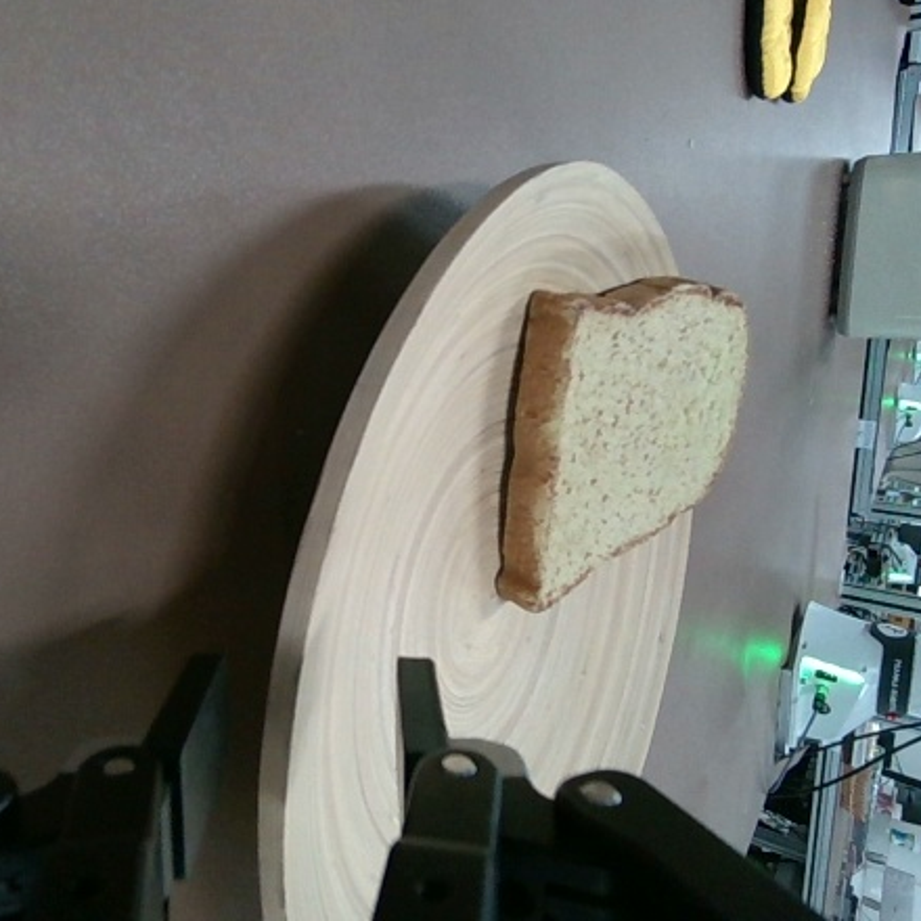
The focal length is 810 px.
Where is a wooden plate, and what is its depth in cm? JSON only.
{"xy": [559, 685], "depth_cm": 33.5}
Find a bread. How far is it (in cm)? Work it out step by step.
Position in the image: (631, 375)
Opposite edges: (604, 561), (644, 279)
Size in pixels = sqrt((644 - 604)^2 + (561 - 279)^2) = 285 px
True size ≈ 10.9 cm
Distance = focal length * true size / size in pixels = 810 * 10.9 / 285 = 31.0 cm
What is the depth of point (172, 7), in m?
0.18
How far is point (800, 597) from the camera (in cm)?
120.5
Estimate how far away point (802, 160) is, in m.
0.83
